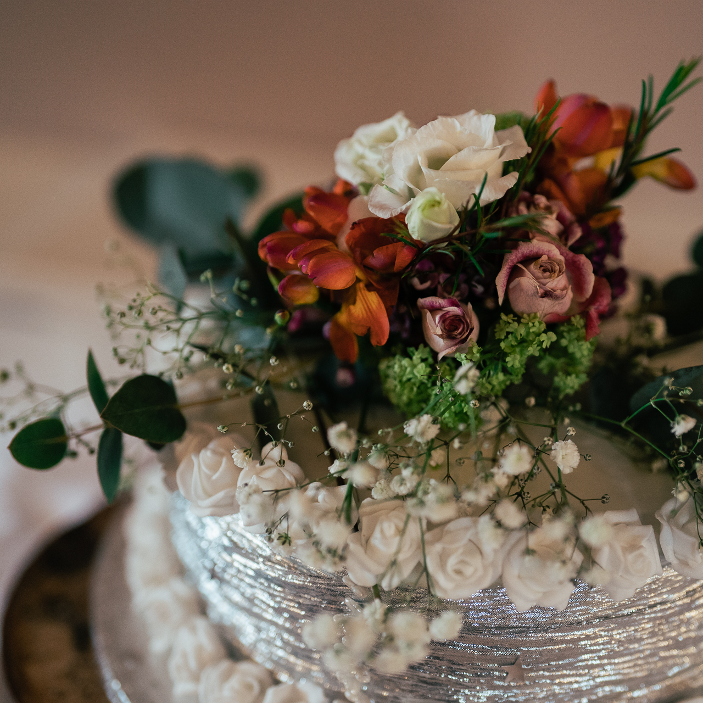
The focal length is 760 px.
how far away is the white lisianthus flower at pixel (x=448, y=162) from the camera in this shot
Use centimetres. 26.1 centimetres
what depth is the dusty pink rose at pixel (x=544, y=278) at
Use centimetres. 27.1 centimetres
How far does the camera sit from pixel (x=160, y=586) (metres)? 0.391 metres
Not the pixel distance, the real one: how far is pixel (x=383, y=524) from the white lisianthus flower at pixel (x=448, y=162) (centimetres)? 12.8 centimetres
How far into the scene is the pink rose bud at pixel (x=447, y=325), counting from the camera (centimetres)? 27.1 centimetres
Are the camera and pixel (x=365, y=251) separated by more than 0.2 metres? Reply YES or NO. YES
